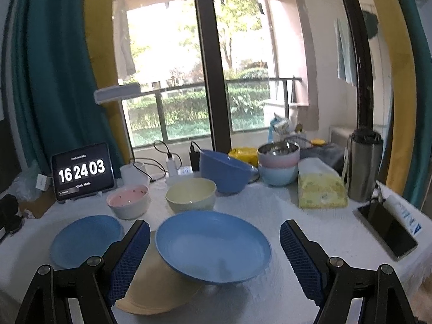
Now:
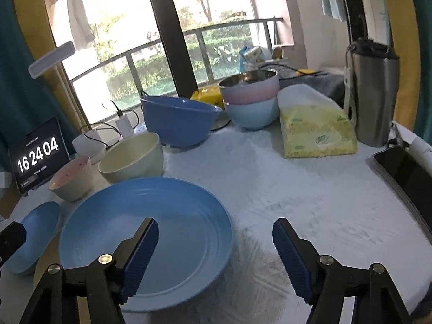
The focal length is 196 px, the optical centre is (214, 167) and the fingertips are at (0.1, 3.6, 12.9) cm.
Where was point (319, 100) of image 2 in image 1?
[326, 170]
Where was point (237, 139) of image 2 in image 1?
[265, 192]
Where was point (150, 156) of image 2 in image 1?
[211, 197]
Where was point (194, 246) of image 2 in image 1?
[247, 258]
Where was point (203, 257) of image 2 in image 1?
[253, 264]
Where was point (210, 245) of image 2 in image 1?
[257, 258]
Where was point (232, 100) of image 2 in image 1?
[266, 164]
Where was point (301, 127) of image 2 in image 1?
[312, 188]
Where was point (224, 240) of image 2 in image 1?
[265, 256]
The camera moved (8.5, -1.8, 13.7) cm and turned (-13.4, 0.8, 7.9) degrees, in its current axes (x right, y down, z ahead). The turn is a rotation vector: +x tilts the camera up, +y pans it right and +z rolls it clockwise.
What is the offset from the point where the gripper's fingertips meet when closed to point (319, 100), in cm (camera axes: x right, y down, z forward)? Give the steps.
Match in image 1: (326, 170)
Lens distortion: too large to triangulate
Depth by eye ≈ 26.5 cm
Right of the camera ≈ 16.7 cm
Down from the camera ≈ -10.6 cm
Offset = (right, down, depth) - fingertips = (16.7, -10.6, 26.5) - (0.1, 3.6, 12.9) = (16.6, -14.2, 13.6) cm
Between the fingers? no
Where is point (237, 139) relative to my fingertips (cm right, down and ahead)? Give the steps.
Match in image 1: (265, 192)
Lens distortion: too large to triangulate
Depth by eye ≈ 37.2 cm
Right of the camera ≈ 4.4 cm
Down from the camera ≈ -5.5 cm
Offset = (right, down, depth) - fingertips = (4.4, -5.5, 37.2) - (0.1, 3.6, 12.9) = (4.3, -9.1, 24.3) cm
Between the fingers? no
